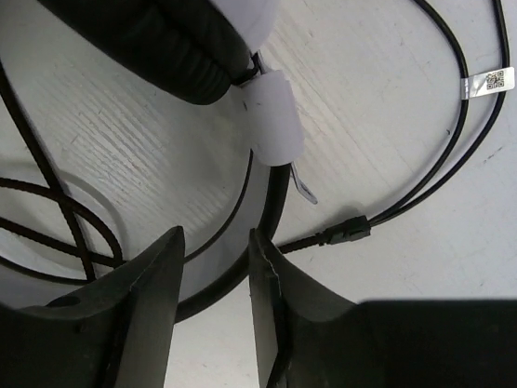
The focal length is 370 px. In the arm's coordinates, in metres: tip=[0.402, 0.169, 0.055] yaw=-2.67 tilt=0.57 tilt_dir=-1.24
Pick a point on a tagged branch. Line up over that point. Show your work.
Tagged branch: pixel (488, 81)
Where the gripper would land: (212, 205)
Gap right in the image ≈ 0.132 m
Gap up in the image ≈ 0.062 m
Image right, in the arm's axes = (cos(yaw), sin(yaw)) = (cos(-2.67), sin(-2.67)) = (-0.891, -0.454)
Image up, in the arm's axes = (-sin(yaw), cos(yaw)) = (0.454, -0.891)
Move = gap right · image right + gap up · image up = 0.132 · (-0.891, -0.454) + 0.062 · (0.454, -0.891) = (-0.089, -0.115) m
Goal = tip + move = (0.402, 0.169) + (-0.089, -0.115) = (0.313, 0.054) m
Distance to move = √((-0.089)² + (-0.115)²) = 0.145 m
Lined up before moving (within 0.02 m)? 0.145 ≥ 0.02, so no
